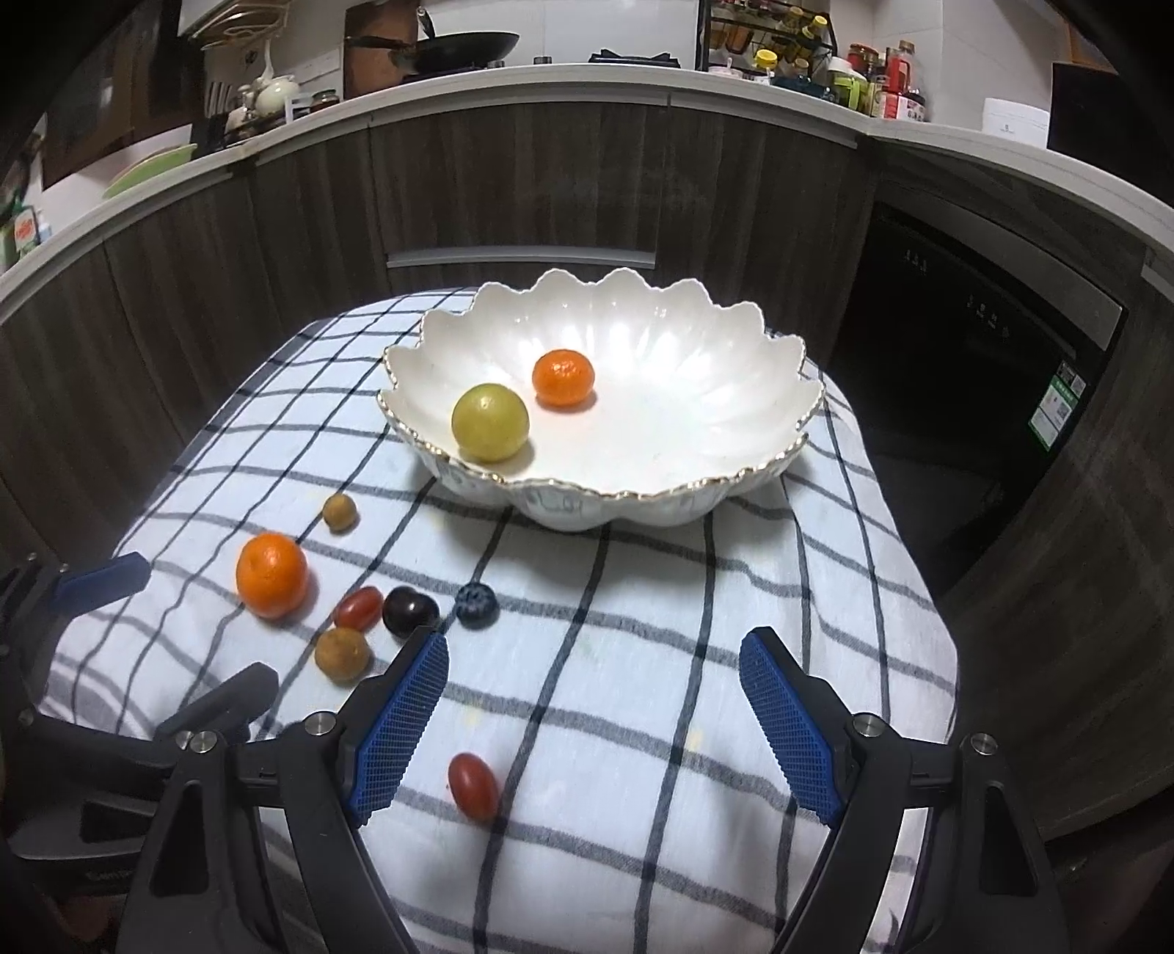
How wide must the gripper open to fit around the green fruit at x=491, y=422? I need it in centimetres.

I'd say 4.7 cm.

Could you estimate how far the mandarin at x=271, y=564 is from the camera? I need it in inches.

Its depth is about 7.5 in.

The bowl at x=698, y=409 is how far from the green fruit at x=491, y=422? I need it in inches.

The distance is about 6.2 in.

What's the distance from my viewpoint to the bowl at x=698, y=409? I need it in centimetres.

Approximately 32.7 cm.

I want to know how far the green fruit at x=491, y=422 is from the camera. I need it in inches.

Depth: 10.0 in.

